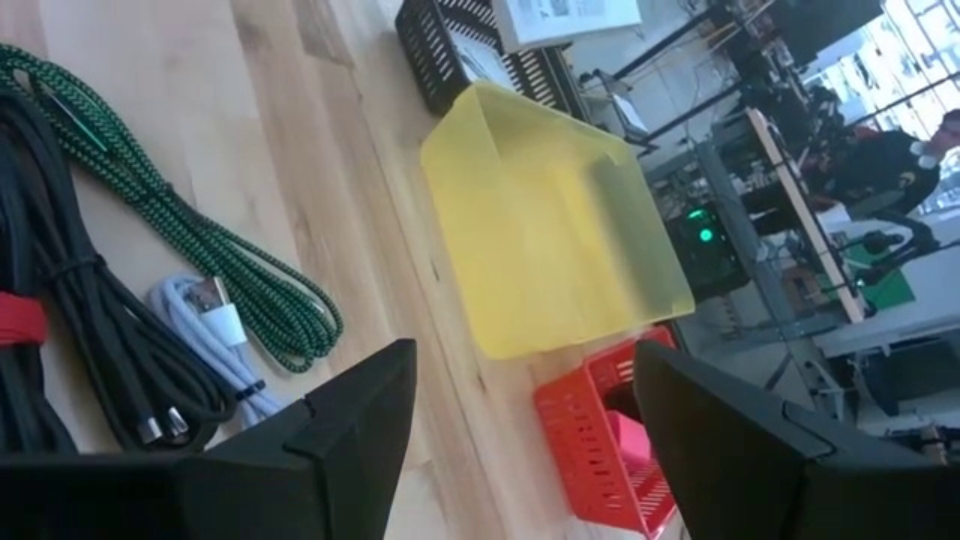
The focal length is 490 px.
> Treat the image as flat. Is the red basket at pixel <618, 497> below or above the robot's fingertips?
below
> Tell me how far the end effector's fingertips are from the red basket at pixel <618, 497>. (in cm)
23.3 cm
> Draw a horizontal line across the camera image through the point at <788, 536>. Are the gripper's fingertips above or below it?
above
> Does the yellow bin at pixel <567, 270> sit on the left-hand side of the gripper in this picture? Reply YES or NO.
NO
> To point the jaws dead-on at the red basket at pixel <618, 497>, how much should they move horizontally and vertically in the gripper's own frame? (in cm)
7.2 cm to the right, 17.7 cm down
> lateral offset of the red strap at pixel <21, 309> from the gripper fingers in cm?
14.8 cm to the left
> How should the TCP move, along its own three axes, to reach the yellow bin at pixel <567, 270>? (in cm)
6.7 cm to the right, 10.1 cm down, 32.6 cm forward
